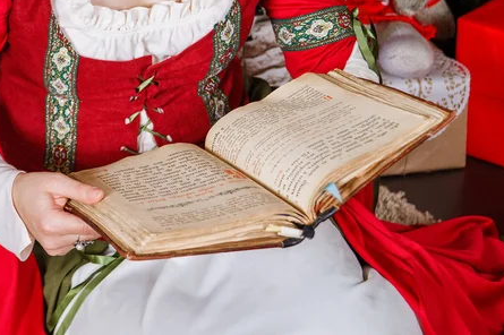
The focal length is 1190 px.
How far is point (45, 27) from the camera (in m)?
1.31
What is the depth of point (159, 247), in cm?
108.9
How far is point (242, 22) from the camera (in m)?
1.40
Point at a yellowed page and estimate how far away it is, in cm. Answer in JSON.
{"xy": [176, 191], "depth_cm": 117.2}
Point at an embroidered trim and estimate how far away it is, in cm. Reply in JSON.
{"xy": [60, 102], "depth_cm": 137.3}
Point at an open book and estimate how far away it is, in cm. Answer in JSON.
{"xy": [261, 169], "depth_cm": 119.9}
